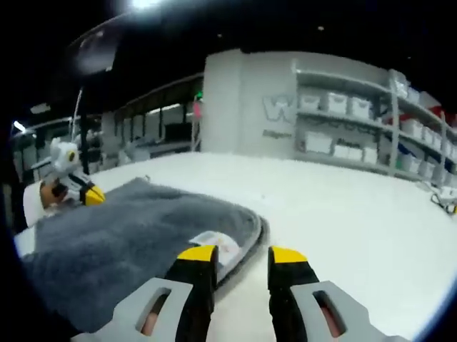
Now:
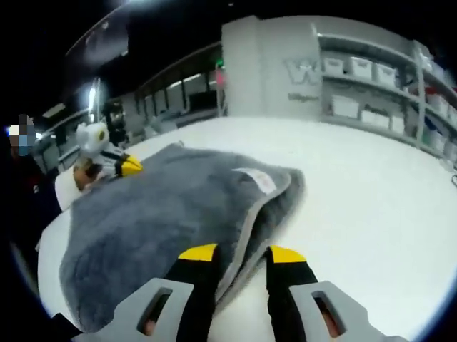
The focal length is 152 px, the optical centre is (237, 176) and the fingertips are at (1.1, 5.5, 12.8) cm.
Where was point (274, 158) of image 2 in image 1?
[243, 201]
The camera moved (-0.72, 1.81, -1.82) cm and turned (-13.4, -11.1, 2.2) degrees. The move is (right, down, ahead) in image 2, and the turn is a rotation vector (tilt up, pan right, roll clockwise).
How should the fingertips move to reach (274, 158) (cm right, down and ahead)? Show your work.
Match in image 1: (243, 201)
Lens distortion: small
With the camera's turn undone = (243, 201) rotated by (13.4, 11.1, -2.2) degrees = (273, 164)
Shift in y = 164 − 158 = 6 px, too small to triangulate
Depth ≈ 31.2 cm
Right of the camera = (x − centre x) × depth / focal length = (274 − 237) × 31.2 / 152 = 7.6 cm
Down from the camera = (y − centre y) × depth / focal length = (158 − 176) × 31.2 / 152 = -3.7 cm
From the fingertips = (right, down, depth) − fingertips = (7.6, -3.7, 31.2) − (1.1, 5.5, 12.8) = (6.5, -9.2, 18.4) cm
Between the fingers? no
